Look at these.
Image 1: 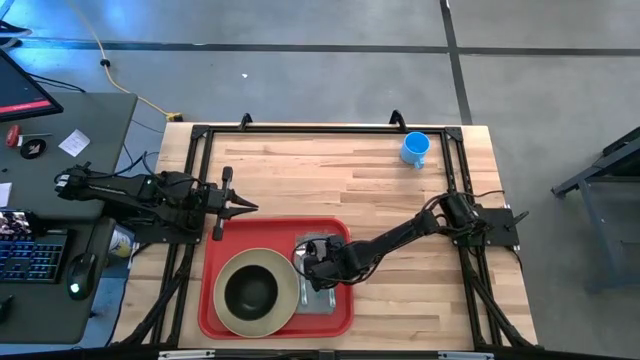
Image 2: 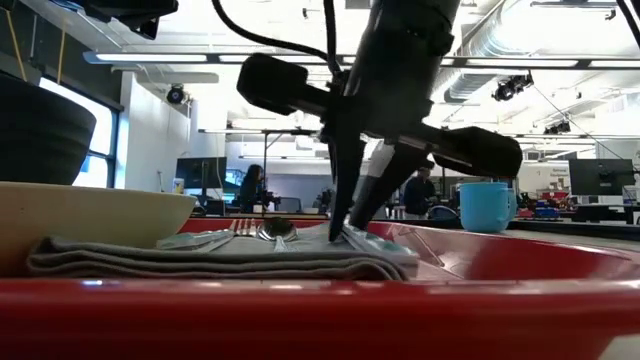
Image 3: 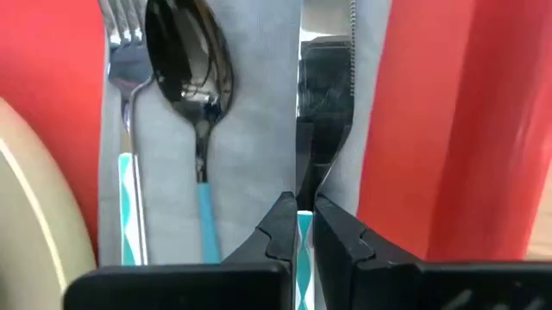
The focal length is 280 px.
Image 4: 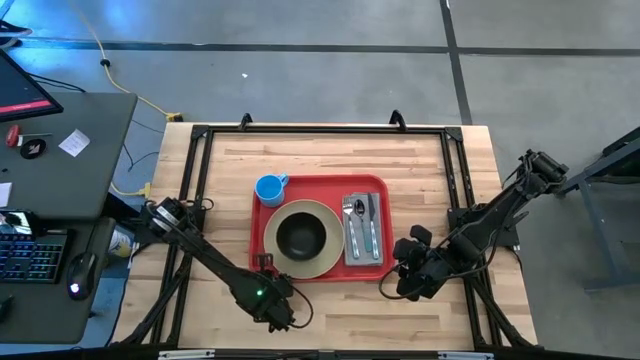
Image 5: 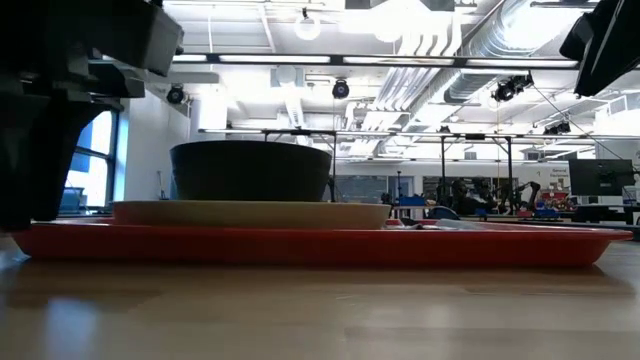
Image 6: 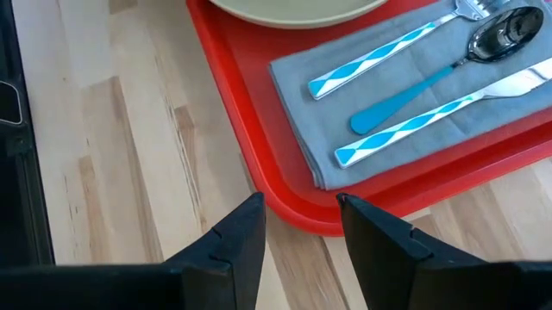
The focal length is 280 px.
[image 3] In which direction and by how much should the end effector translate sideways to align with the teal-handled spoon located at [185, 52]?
Estimate: 1.9 inches to the left.

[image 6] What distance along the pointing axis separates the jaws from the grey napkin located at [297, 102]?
Estimated 5.6 inches.

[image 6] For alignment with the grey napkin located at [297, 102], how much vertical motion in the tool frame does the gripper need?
The grey napkin located at [297, 102] is 0.6 inches up.

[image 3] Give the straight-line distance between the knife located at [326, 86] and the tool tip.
About 1.8 inches from the knife located at [326, 86].

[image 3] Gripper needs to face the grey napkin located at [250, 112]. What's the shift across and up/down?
Move 0.9 inches to the left and 1.3 inches up to align with the grey napkin located at [250, 112].

